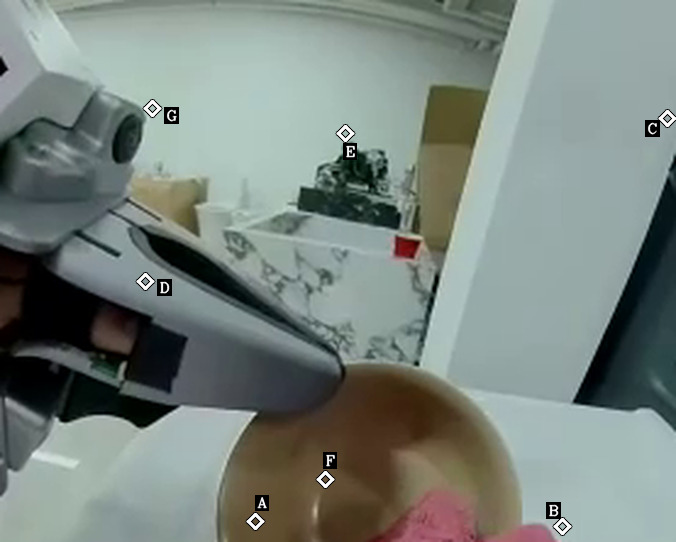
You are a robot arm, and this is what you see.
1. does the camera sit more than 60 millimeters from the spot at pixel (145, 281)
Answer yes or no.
Yes
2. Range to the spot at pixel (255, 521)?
134 millimeters
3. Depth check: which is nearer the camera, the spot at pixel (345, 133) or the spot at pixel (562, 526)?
The spot at pixel (562, 526)
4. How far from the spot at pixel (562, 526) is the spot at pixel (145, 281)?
288 millimeters
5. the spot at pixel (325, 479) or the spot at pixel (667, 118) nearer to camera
The spot at pixel (325, 479)
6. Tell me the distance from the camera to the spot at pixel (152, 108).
4095 millimeters
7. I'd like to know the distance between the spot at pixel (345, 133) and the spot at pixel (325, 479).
4051 millimeters
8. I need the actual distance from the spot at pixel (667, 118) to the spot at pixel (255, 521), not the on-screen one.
640 millimeters
